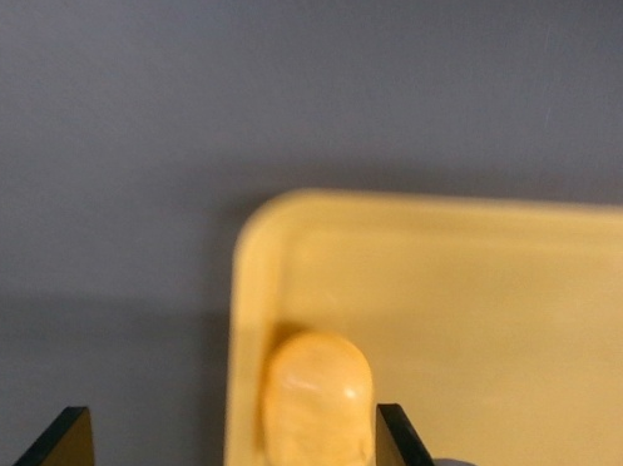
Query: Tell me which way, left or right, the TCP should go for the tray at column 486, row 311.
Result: right
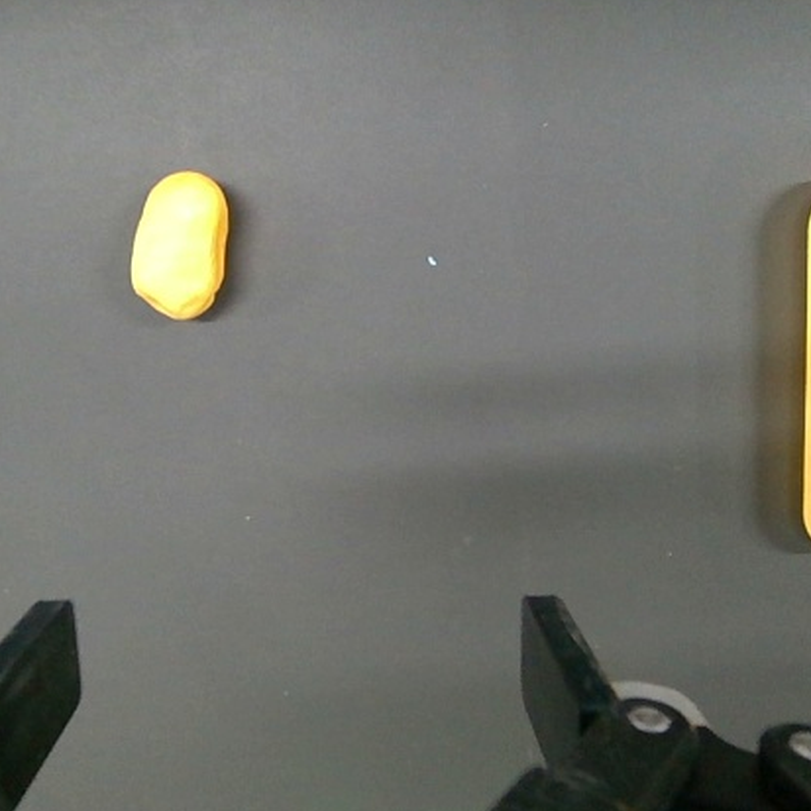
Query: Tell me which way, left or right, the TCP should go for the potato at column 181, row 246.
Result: left
